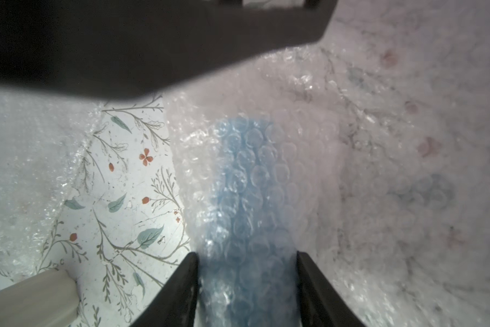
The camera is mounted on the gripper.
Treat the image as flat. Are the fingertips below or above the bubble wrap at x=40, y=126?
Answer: below
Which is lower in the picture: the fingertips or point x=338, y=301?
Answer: point x=338, y=301
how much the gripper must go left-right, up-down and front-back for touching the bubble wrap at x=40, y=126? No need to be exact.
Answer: left by 24 centimetres, up by 3 centimetres and forward by 13 centimetres
